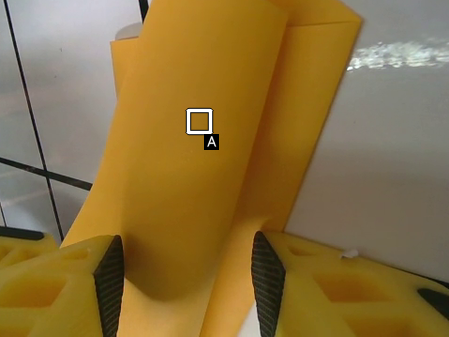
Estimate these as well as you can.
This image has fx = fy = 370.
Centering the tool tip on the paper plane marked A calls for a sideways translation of 0.002 meters to the right.
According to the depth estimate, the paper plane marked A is 0.079 meters from the camera.
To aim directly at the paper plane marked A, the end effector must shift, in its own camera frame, up.
